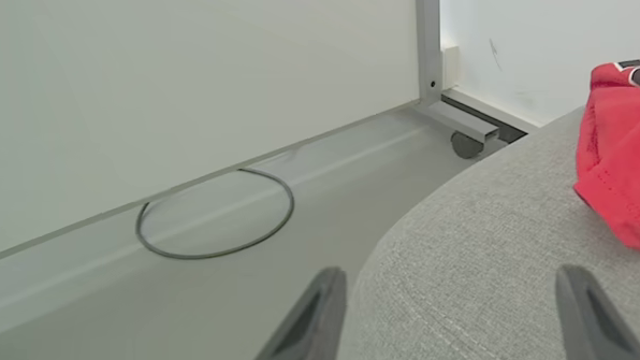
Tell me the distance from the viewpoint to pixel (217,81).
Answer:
around 32.8 inches
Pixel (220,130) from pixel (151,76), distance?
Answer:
around 4.8 inches
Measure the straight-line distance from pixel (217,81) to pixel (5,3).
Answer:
around 9.9 inches
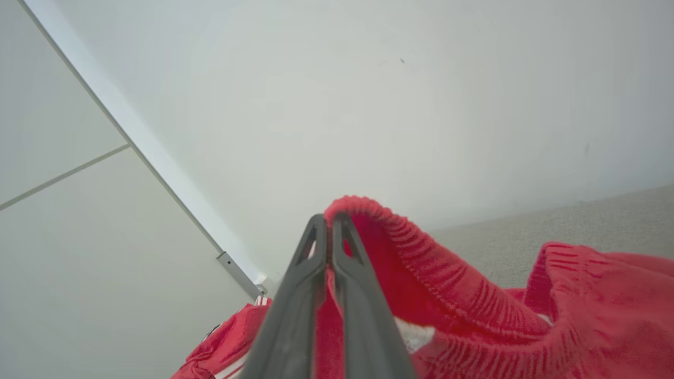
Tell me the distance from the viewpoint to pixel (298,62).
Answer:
around 24.3 inches
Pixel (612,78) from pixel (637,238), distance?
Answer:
around 10.4 inches
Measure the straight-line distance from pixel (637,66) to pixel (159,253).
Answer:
around 50.3 inches
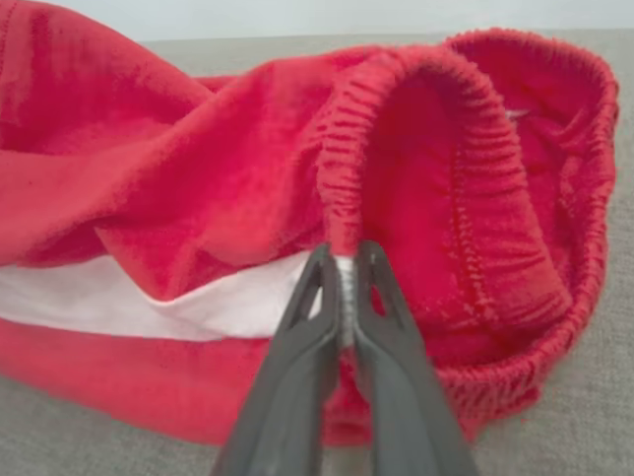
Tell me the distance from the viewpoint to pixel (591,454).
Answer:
around 4.4 inches
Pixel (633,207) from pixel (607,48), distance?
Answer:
around 6.2 inches
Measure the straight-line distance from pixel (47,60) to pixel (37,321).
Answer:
around 4.1 inches
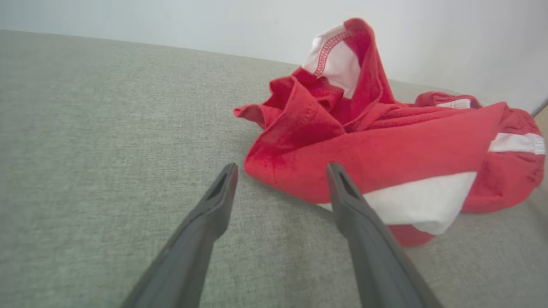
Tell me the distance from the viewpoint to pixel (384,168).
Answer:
around 4.8 inches
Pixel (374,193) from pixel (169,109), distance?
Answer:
around 6.5 inches
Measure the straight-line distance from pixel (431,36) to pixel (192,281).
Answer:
around 30.6 inches
